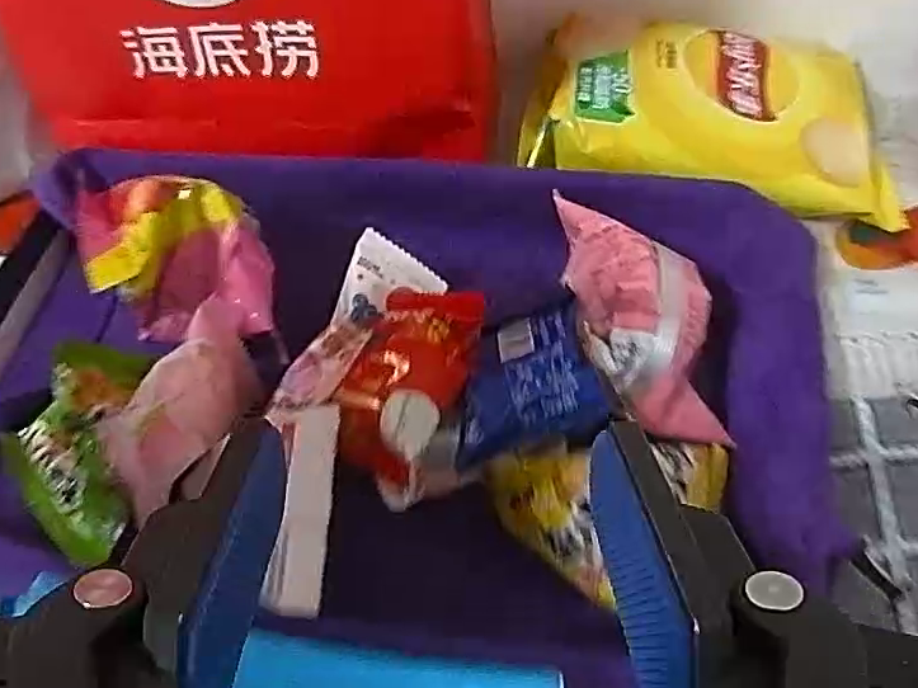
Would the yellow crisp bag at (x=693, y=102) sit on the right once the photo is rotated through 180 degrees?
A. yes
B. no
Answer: B
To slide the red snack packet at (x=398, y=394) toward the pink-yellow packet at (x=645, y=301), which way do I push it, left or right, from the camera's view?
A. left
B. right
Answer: B
